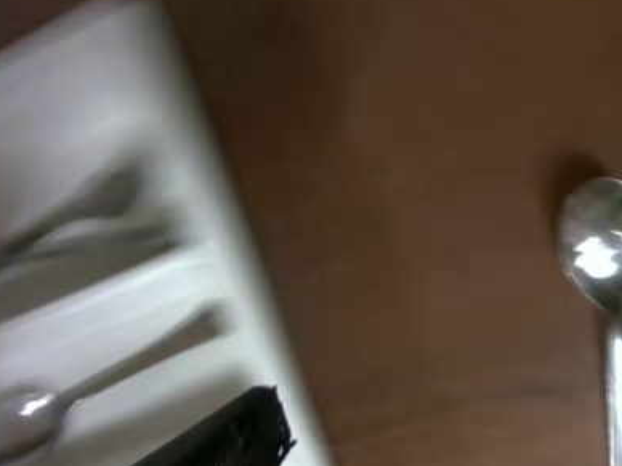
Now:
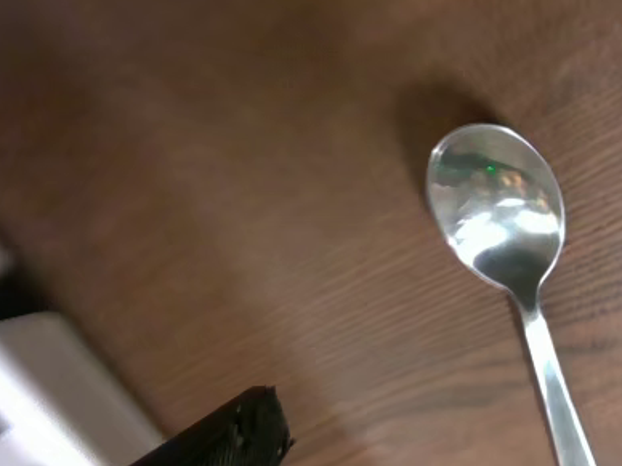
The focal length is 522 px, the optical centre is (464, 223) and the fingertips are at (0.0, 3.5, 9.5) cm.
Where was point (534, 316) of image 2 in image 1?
[620, 331]
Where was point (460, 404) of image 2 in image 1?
[542, 396]
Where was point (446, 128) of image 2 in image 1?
[582, 178]
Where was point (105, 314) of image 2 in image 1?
[299, 284]
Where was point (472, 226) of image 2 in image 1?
[587, 251]
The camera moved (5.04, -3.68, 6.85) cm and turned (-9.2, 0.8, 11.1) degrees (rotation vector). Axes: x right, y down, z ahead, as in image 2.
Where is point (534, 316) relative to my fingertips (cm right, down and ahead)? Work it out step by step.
In image 1: (620, 331)
Lens distortion: small
With the camera's turn undone = (620, 331) rotated by (9.2, -0.8, -11.1) degrees = (619, 215)
Disparity in y = 215 - 316 = -101 px
Pixels from centre = 215 - 223 = -8 px
Depth = (focal length * move down - pixels from centre * move ahead) / disparity = (522 * (-3.68) - (-8) * 6.85) / (-101) = (-1920.96 - (-54.8)) / (-101) = -1866.16 / (-101) = 18.5 cm
Right of the camera = (x - centre x) * depth / focal length = (534 - 464) * 18.5 / 522 = 2.5 cm
Down from the camera = (y - centre y) * depth / focal length = (316 - 223) * 18.5 / 522 = 3.3 cm
Offset = (right, down, depth) - fingertips = (2.5, 3.3, 18.5) - (0.0, 3.5, 9.5) = (2.5, -0.2, 9.0) cm
Between the fingers? no
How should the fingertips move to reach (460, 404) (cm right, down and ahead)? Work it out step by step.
In image 1: (542, 396)
Lens distortion: small
With the camera's turn undone = (542, 396) rotated by (9.2, -0.8, -11.1) degrees = (555, 291)
Disparity in y = 291 - 404 = -113 px
Pixels from centre = 291 - 223 = 68 px
Depth = (focal length * move down - pixels from centre * move ahead) / disparity = (522 * (-3.68) - 68 * 6.85) / (-113) = (-1920.96 - 465.8) / (-113) = -2386.76 / (-113) = 21.1 cm
Right of the camera = (x - centre x) * depth / focal length = (460 - 464) * 21.1 / 522 = -0.2 cm
Down from the camera = (y - centre y) * depth / focal length = (404 - 223) * 21.1 / 522 = 7.3 cm
Offset = (right, down, depth) - fingertips = (-0.2, 7.3, 21.1) - (0.0, 3.5, 9.5) = (-0.2, 3.8, 11.6) cm
Between the fingers? no
